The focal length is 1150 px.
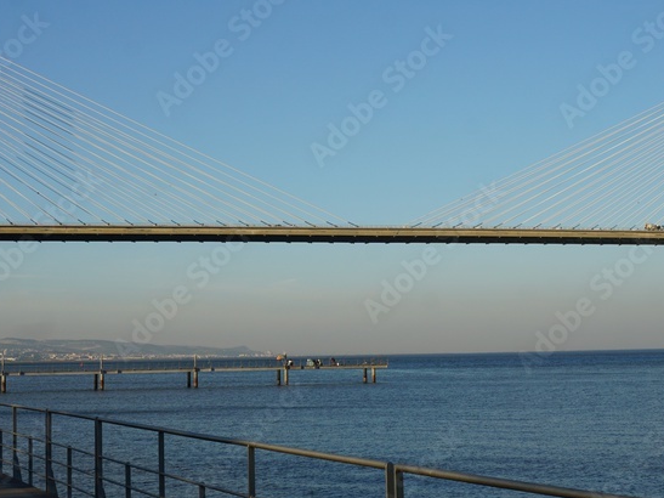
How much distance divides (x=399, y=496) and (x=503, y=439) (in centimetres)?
3262

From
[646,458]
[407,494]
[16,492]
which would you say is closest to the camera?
[16,492]

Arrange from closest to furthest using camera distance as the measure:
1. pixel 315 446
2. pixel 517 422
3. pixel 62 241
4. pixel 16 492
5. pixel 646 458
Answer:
pixel 16 492 < pixel 646 458 < pixel 315 446 < pixel 517 422 < pixel 62 241

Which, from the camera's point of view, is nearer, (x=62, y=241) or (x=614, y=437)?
(x=614, y=437)

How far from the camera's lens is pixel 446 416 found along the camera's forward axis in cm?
5033

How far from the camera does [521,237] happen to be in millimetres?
62055

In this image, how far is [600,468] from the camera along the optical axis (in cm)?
2913

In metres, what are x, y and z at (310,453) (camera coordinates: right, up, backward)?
(-0.12, -1.08, -6.10)

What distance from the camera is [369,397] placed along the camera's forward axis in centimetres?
7244

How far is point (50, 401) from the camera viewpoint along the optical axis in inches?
2853

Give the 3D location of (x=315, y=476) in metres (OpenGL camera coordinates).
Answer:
(-0.41, -5.44, -27.54)

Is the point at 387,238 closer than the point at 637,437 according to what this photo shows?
No

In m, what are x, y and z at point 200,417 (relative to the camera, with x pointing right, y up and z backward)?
(-6.24, -7.99, -54.54)

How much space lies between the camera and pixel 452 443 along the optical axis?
3611 cm

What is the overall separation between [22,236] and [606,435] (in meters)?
29.9

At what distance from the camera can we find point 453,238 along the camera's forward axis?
6144cm

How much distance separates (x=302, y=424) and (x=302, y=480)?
69.0ft

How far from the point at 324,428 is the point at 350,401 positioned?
22.4m

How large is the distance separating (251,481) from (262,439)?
32.4m

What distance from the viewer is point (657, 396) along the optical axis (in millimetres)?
63181

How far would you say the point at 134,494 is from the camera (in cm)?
2464

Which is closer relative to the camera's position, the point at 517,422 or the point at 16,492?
the point at 16,492

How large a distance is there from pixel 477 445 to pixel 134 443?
10.7 metres
